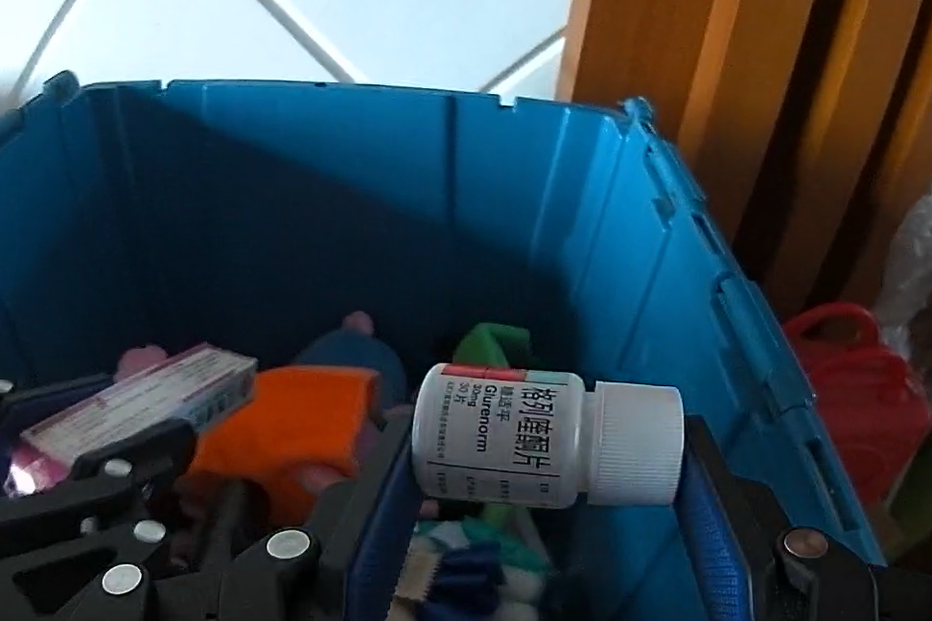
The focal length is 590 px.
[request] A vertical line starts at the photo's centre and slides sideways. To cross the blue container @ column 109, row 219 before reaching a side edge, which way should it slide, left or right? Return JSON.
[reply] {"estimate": "left"}
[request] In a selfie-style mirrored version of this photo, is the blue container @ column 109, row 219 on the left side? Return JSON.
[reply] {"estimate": "no"}
